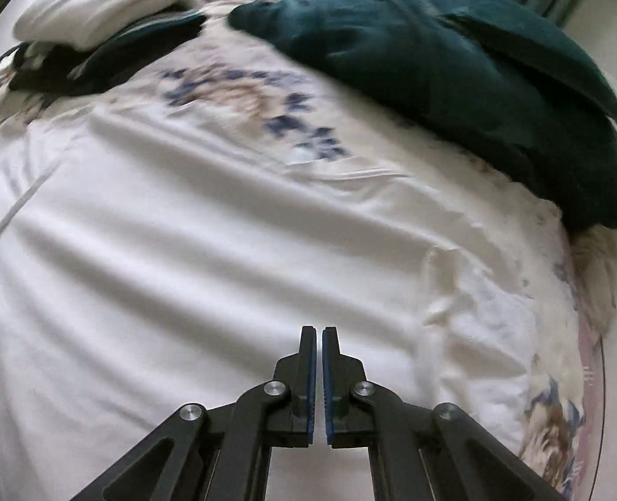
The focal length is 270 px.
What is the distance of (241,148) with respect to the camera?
0.636ft

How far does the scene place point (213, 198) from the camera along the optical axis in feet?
0.551

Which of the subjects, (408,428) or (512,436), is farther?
(512,436)

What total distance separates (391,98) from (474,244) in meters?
0.202

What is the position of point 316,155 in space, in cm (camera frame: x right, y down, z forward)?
(0.6, -8.2, 22.0)

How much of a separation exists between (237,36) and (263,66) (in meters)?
0.149

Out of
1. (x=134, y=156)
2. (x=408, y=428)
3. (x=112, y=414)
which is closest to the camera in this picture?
(x=408, y=428)

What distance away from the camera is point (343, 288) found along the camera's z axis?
16.2 centimetres

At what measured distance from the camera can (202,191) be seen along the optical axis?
16.8 centimetres

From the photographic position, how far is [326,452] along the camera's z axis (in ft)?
0.368

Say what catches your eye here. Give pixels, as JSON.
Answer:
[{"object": "folded white garment", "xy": [100, 6]}]

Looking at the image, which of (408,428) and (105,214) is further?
(105,214)

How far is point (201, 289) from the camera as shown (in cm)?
13.7

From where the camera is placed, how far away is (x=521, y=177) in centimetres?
34.1

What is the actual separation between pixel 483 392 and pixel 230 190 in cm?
23.9

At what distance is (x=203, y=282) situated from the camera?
5.52 inches

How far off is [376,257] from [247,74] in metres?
0.268

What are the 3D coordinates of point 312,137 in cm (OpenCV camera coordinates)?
(0.3, -10.5, 23.5)
